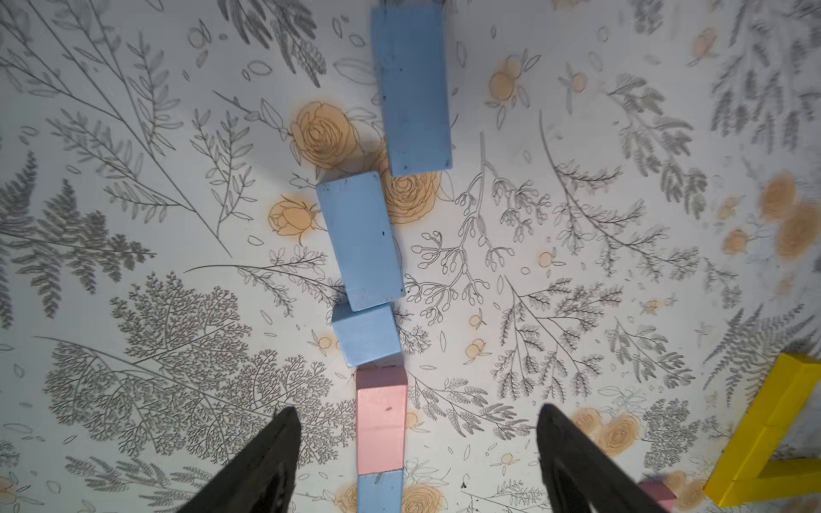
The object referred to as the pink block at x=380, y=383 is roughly 6.3 cm long.
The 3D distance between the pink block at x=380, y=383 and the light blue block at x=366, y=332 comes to 3.4 cm.
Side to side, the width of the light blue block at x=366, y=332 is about 3.0 cm.
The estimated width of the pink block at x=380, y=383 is 2.8 cm.
